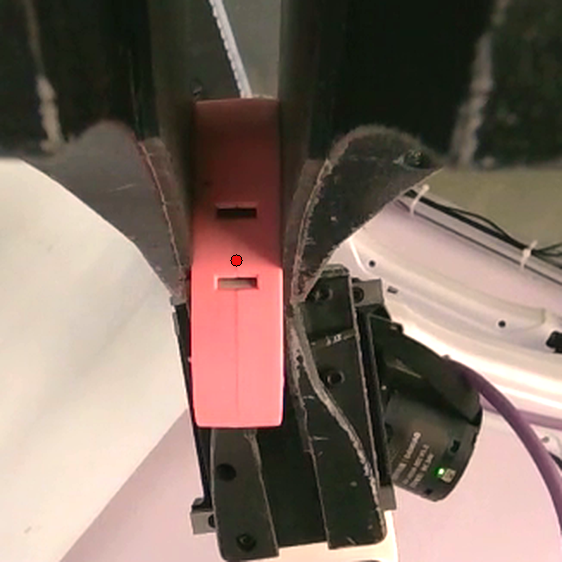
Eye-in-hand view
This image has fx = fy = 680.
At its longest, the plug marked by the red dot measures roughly 6cm.
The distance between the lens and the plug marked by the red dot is 12cm.
